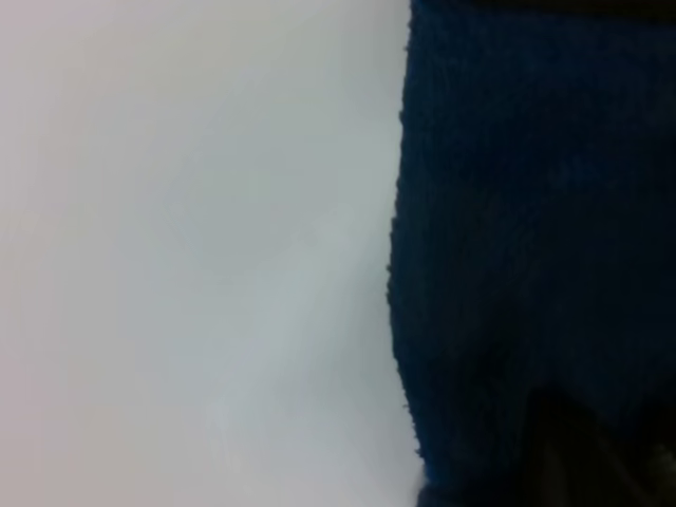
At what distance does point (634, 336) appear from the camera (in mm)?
127

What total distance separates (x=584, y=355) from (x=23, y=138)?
4.94 inches

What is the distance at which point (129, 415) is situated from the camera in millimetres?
154

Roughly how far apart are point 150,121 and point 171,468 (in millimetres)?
81

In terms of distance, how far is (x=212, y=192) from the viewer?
136 mm

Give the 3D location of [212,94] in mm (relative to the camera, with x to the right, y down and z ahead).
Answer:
(-24, -33, 131)

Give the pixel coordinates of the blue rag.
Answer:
[528,211]

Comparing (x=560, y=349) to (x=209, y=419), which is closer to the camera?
(x=560, y=349)

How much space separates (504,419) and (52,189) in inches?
4.22

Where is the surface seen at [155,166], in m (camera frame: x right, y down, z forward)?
(-0.037, -0.020, 0.137)

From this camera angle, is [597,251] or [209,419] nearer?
[597,251]

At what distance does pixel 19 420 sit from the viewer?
0.160 m

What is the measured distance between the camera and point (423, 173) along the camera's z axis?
0.123 m

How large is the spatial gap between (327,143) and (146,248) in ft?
0.155

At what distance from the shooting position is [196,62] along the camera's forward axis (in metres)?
0.130

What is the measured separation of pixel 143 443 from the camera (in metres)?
0.155

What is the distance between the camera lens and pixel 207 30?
12.8cm
